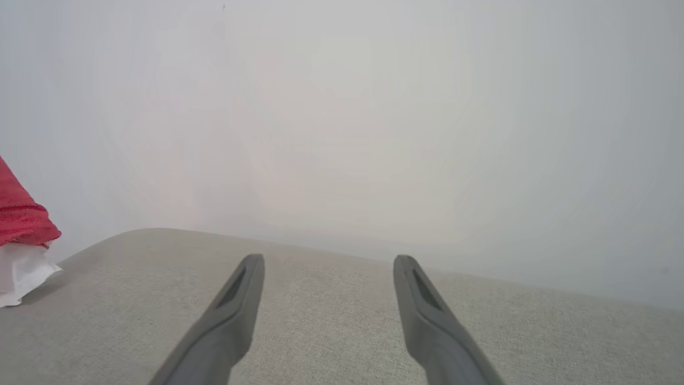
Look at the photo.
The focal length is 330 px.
How far from the camera would you say the surface at x=337, y=32 is?
48.2 centimeters.
Tell me how far into the scene the surface at x=369, y=10 sits, measured from the camera.
Estimated at 45.7 centimeters.
Is distance camera to the surface at x=281, y=54 smaller than 30 centimeters? Reply YES or NO.
NO
How far away from the viewer does the surface at x=636, y=359 sit?
The depth is 25.7 centimeters.
what is distance of the surface at x=391, y=159 to the camera
Roughly 52.7 centimeters from the viewpoint.
Which is nearer to us in this shot, the surface at x=542, y=258 or the surface at x=131, y=305?
The surface at x=131, y=305, it seems.
how far the surface at x=369, y=10 from the surface at x=542, y=258
It comes to 43.3 centimeters.
